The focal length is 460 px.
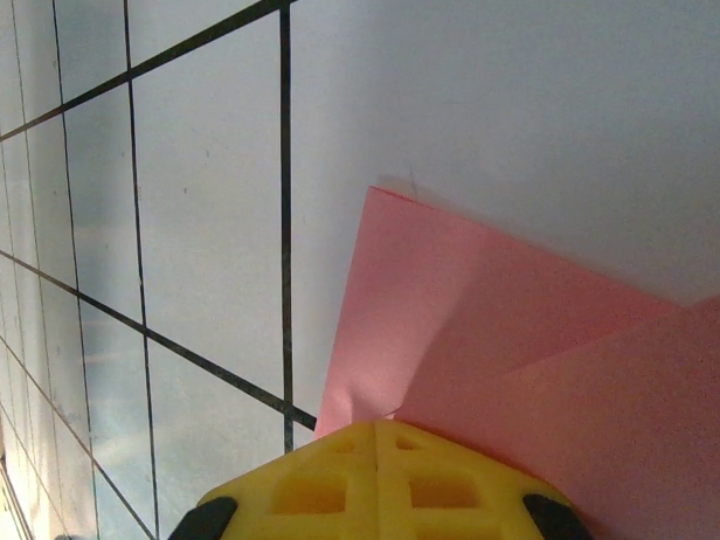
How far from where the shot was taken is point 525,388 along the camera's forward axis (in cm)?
7.2

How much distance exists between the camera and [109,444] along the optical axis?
246mm

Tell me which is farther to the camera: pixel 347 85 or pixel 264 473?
pixel 347 85

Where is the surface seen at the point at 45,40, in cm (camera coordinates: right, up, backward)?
(-17.3, 12.6, -25.6)

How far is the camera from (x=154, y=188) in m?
0.17

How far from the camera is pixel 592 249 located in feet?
0.21

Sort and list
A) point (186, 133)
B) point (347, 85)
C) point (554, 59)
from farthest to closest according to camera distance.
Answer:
point (186, 133) → point (347, 85) → point (554, 59)

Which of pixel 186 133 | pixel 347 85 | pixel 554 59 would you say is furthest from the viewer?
pixel 186 133

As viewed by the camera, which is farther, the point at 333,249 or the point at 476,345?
the point at 333,249

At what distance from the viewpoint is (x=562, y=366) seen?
68 mm

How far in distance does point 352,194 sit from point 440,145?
0.02m

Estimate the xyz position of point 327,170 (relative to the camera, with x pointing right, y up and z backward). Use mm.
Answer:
(-7, 22, -101)

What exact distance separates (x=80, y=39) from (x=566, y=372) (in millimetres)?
247

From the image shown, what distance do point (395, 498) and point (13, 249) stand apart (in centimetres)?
45.1

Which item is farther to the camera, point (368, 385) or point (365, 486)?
point (368, 385)

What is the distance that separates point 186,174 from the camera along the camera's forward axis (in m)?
0.15

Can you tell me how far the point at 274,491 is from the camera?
6.7 centimetres

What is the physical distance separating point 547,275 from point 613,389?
18 mm

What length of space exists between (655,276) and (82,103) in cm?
24.9

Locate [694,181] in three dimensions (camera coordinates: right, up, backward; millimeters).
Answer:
(40, 11, -54)

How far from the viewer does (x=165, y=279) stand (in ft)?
0.56

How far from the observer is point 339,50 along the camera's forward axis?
9.5 centimetres

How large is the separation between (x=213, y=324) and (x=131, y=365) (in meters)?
0.09
